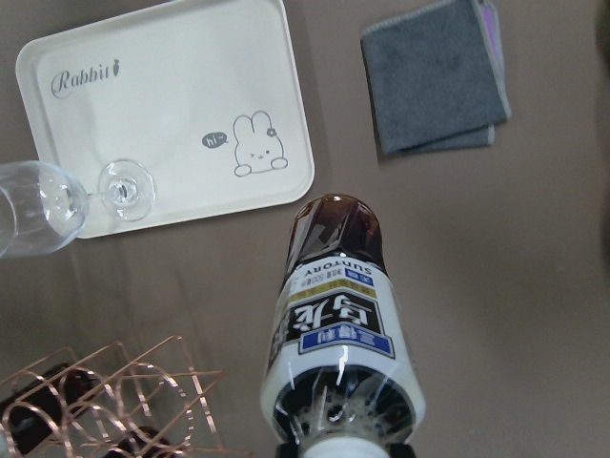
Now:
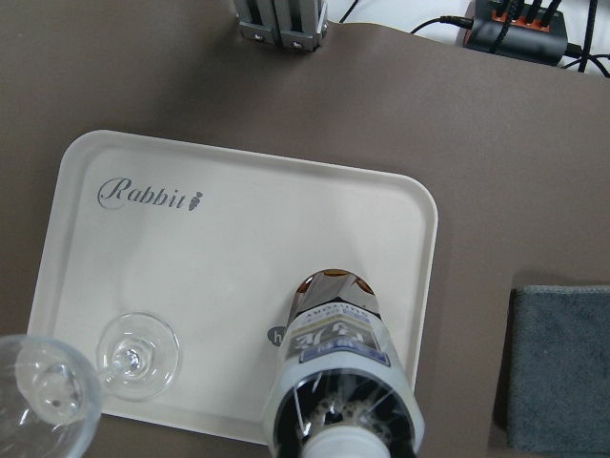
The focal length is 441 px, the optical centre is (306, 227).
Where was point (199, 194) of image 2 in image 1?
[116, 60]
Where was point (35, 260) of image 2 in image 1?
[35, 153]
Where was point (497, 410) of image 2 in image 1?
[376, 133]
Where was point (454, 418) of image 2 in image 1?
[348, 150]
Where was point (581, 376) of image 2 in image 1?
[426, 83]
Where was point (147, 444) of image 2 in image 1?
[157, 243]
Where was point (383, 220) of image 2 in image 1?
[249, 25]
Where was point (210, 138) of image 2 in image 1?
[105, 15]
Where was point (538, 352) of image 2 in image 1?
[388, 77]
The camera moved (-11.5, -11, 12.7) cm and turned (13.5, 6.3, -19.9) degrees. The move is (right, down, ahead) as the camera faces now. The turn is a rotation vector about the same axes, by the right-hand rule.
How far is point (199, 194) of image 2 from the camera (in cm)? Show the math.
Match in image 1: (116, 60)
Lens distortion: small
With the camera's turn undone = (116, 60) rotated by (-13.5, -6.3, 19.9) degrees = (124, 104)
Parallax in y = 104 − 194 = -90 px
Pixels from centre = 104 − 227 = -123 px
Depth = (focal length × move down − pixels from centre × move ahead) / parallax = (441 × (-11) − (-123) × 12.7) / (-90) = (-4851 − (-1562.1)) / (-90) = -3288.9 / (-90) = 36.5 cm
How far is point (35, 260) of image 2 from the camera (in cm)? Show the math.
Match in image 1: (35, 153)
Lens distortion: small
With the camera's turn undone = (35, 153) rotated by (-13.5, -6.3, 19.9) degrees = (2, 155)
Parallax in y = 155 − 260 = -105 px
Pixels from centre = 155 − 227 = -72 px
Depth = (focal length × move down − pixels from centre × move ahead) / parallax = (441 × (-11) − (-72) × 12.7) / (-105) = (-4851 − (-914.4)) / (-105) = -3936.6 / (-105) = 37.5 cm
